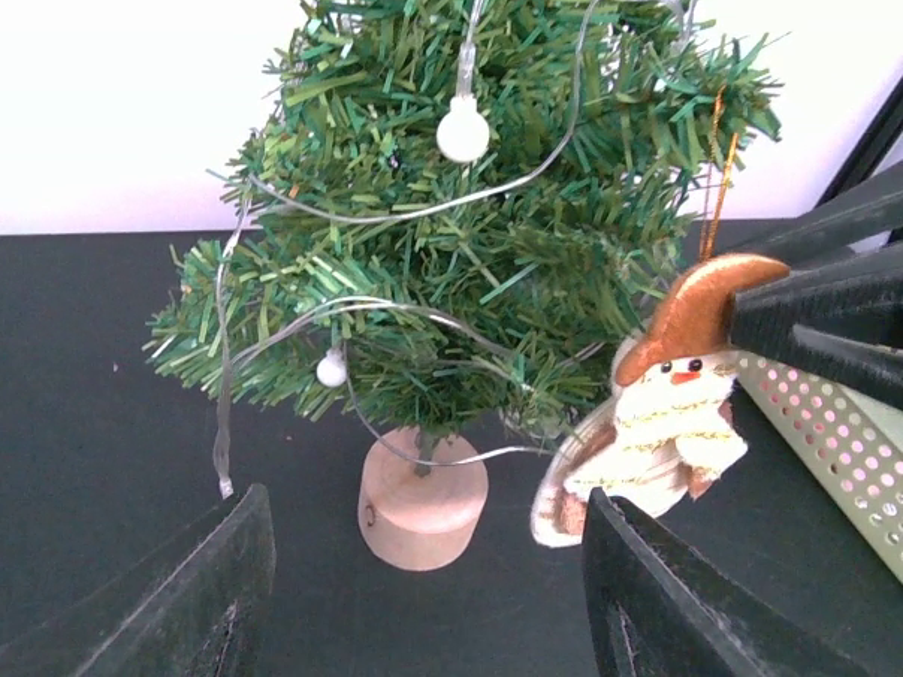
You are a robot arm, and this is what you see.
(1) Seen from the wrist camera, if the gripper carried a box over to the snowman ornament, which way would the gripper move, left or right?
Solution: right
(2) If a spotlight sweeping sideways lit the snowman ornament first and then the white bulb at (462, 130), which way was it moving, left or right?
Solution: left
